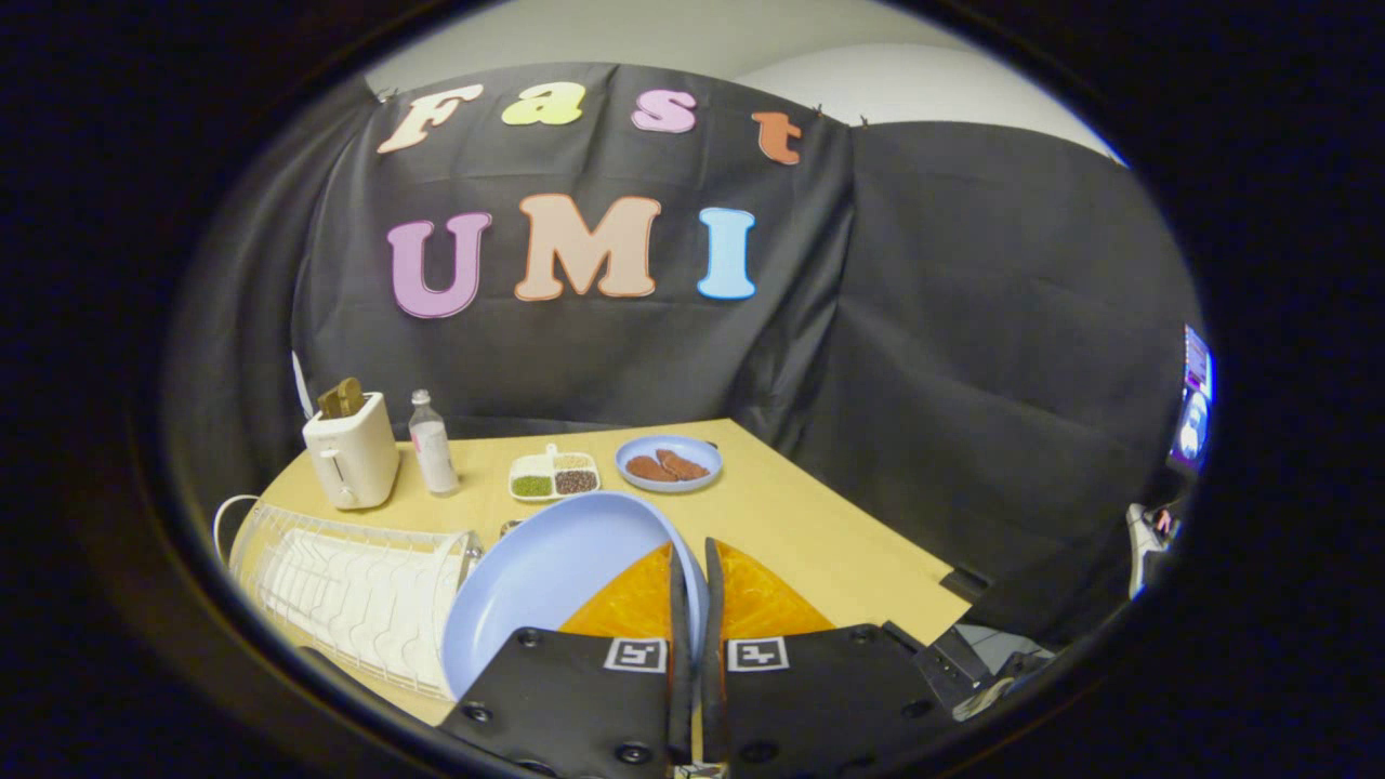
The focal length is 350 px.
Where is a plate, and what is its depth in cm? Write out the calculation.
Location: (695, 450)
Edge pixels: (616, 464), (722, 464)
Apparent span = 722 - 616 = 106 px
Physical span ≈ 19.9 cm
Distance from the camera = focal length · physical span / apparent span = 350 · 19.9 / 106 = 65.7 cm
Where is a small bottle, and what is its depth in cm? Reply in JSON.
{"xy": [425, 425], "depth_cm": 43.1}
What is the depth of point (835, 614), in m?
0.324
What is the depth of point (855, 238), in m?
1.055
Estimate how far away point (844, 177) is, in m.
0.977
